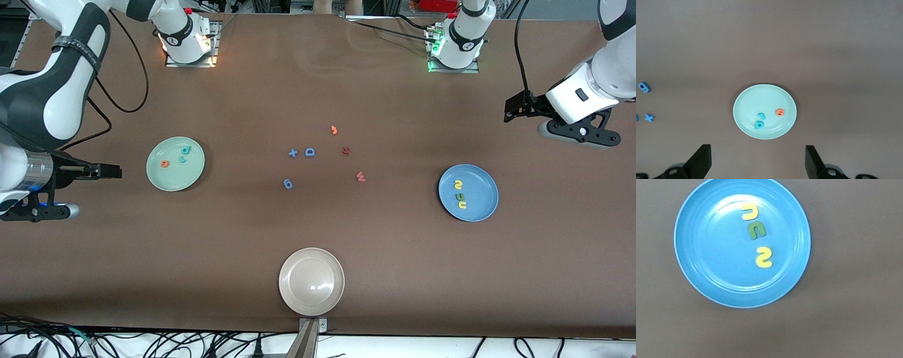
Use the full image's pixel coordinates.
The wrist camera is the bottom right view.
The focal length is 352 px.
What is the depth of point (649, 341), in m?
0.56
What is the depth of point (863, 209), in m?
0.53
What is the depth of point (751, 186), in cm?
50.5
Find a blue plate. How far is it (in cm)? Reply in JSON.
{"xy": [712, 249], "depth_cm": 52.6}
